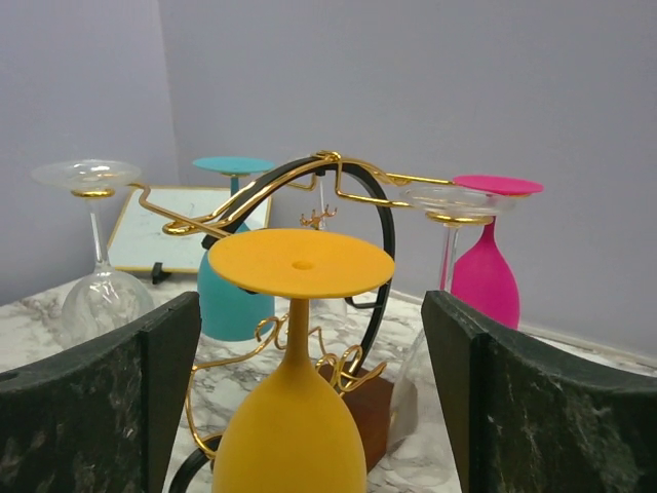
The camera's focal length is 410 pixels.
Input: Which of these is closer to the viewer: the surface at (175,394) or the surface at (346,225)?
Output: surface at (175,394)
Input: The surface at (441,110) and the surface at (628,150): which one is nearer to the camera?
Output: surface at (628,150)
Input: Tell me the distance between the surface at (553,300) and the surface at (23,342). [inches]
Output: 31.0
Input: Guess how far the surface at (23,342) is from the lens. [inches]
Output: 21.8
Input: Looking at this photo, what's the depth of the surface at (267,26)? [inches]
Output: 28.9
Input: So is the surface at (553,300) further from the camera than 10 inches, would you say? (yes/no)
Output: yes
